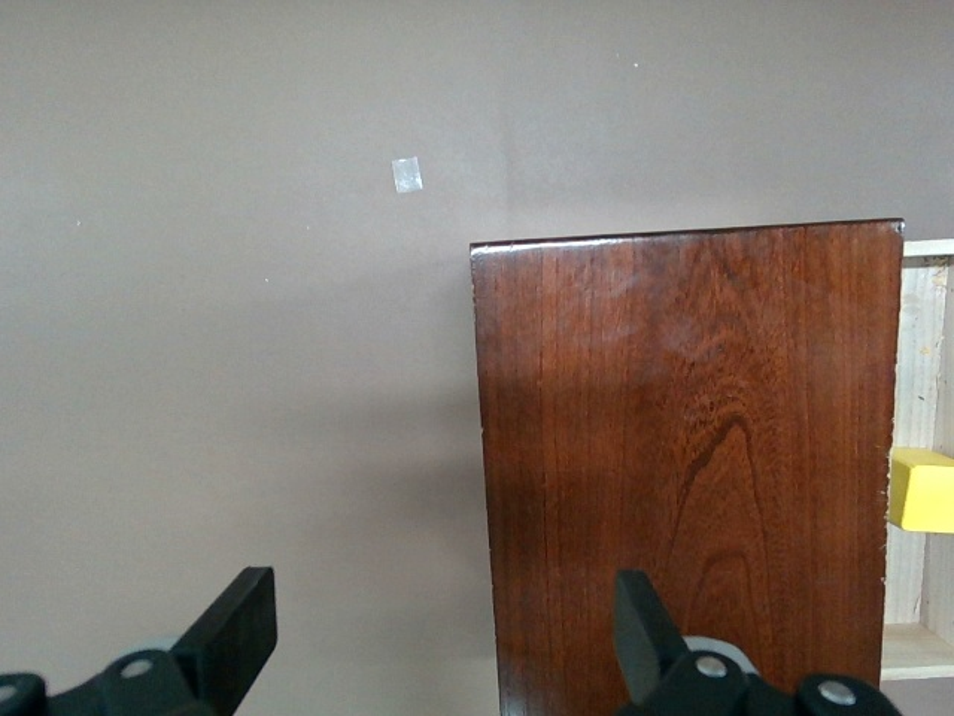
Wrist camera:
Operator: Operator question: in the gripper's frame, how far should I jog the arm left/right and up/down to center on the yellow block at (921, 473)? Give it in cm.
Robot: 32.0 right, then 3.6 down
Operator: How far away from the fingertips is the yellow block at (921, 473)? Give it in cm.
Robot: 40.0
